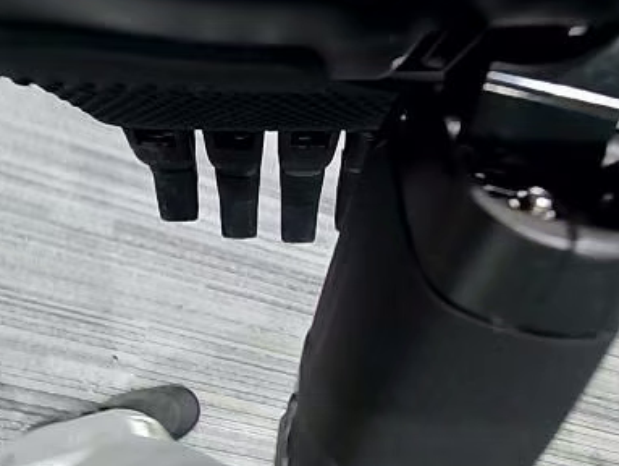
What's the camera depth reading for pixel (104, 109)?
0.080 m.
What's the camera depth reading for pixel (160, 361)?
0.552 m.
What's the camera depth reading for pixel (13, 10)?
0.049 m.
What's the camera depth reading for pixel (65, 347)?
0.526 m.
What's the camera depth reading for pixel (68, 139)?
0.561 m.
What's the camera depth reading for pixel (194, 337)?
0.567 m.
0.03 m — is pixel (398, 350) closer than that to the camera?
No.
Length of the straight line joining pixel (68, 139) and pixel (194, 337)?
0.276 m.
